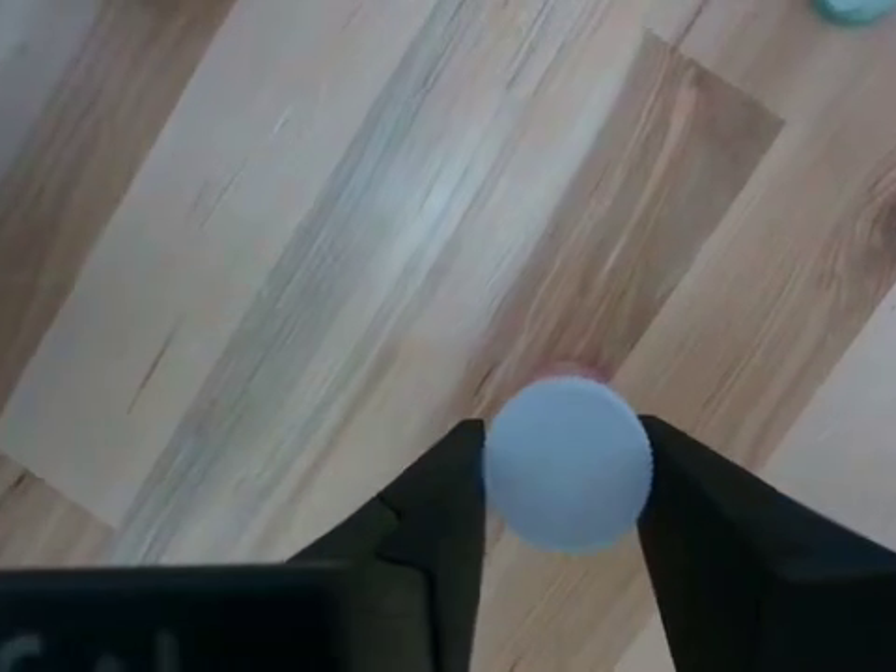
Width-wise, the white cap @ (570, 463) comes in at 1.1 inches.
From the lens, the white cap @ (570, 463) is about 3.7 inches away.
